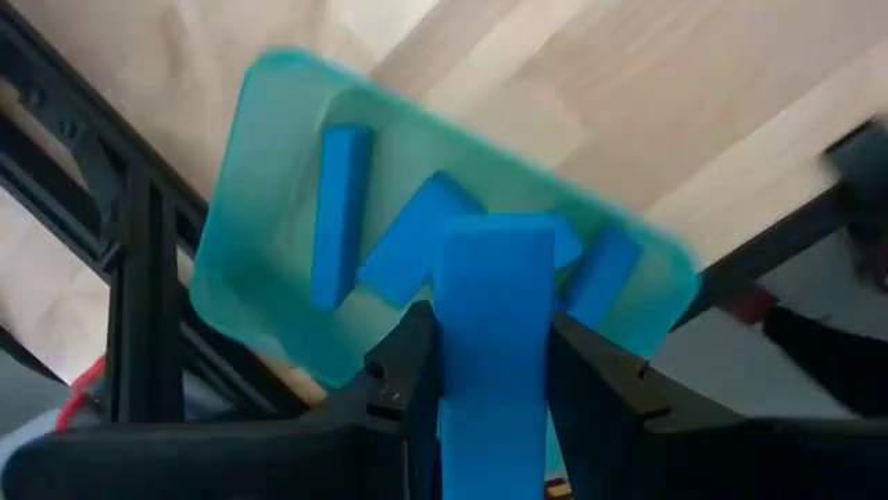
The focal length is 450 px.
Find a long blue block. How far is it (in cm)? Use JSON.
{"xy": [602, 275], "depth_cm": 21.2}
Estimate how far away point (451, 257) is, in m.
0.09
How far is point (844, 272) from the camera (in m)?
0.22
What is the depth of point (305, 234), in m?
0.25
